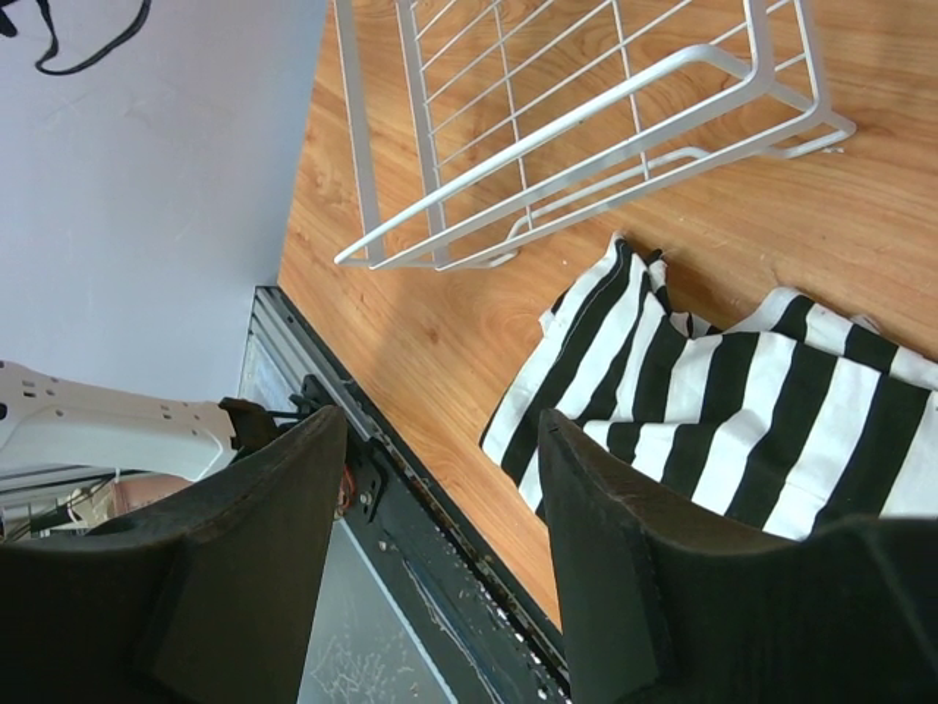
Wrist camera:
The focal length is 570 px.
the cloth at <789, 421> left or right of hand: right
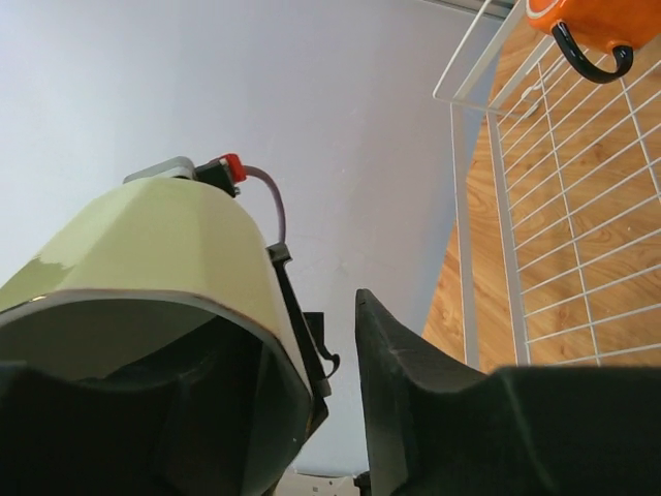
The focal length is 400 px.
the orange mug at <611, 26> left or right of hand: right
